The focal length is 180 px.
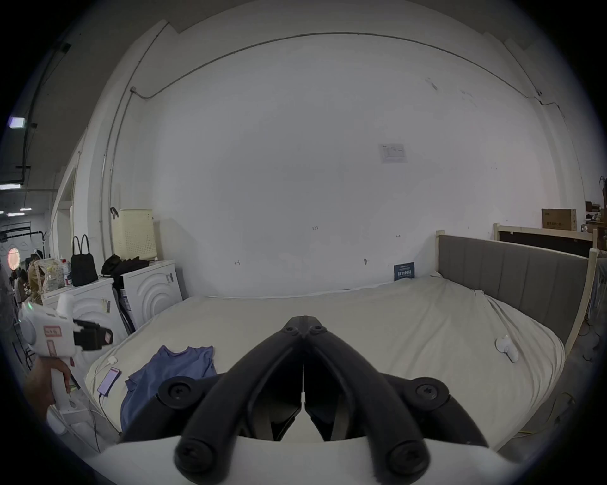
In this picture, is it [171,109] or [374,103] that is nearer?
[374,103]

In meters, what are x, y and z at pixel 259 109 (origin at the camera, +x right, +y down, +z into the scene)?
(-0.381, -1.146, 1.241)

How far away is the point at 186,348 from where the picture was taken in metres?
0.61

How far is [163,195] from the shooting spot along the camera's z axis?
141.6 cm

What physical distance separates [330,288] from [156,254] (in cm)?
160.2

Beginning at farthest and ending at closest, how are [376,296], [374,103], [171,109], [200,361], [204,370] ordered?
[171,109] → [374,103] → [376,296] → [200,361] → [204,370]

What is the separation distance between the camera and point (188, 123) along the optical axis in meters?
1.32

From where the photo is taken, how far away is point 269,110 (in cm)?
123.4

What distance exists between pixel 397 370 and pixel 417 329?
0.24 meters

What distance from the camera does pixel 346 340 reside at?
64.3 centimetres

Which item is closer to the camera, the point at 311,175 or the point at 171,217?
the point at 311,175

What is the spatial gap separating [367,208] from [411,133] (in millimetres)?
801

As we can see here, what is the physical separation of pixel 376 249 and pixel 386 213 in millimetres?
281

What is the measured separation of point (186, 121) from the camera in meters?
1.32

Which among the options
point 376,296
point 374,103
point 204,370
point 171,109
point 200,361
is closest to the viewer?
point 204,370

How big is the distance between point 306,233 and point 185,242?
3.656ft

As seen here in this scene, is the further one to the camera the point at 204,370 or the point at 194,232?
the point at 194,232

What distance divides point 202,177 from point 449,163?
85.22 inches

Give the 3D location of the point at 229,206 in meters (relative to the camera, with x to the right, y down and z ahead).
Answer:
(-0.589, -0.292, 1.336)

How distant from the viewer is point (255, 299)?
3.988 feet

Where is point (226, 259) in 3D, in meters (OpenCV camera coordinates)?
(-0.632, 0.136, 1.377)

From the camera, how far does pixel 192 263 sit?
1.43 metres

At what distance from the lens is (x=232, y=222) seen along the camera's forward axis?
1344 mm
